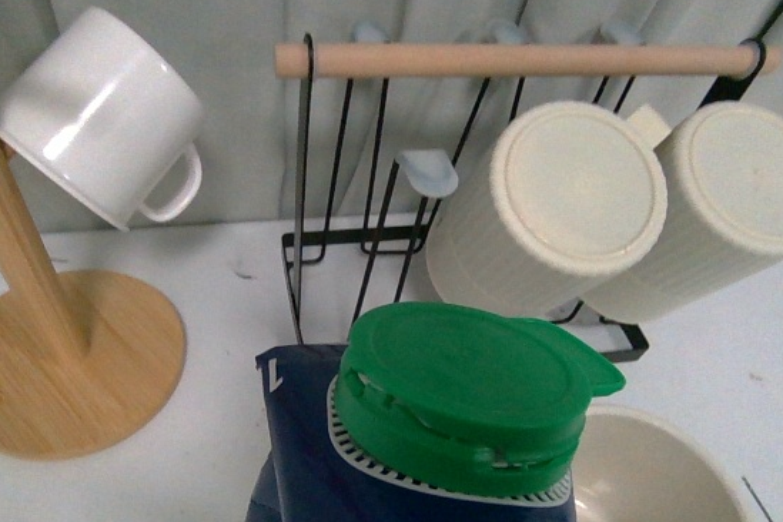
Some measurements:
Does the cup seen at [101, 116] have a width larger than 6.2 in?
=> Nope.
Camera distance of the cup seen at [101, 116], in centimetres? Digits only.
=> 22.3
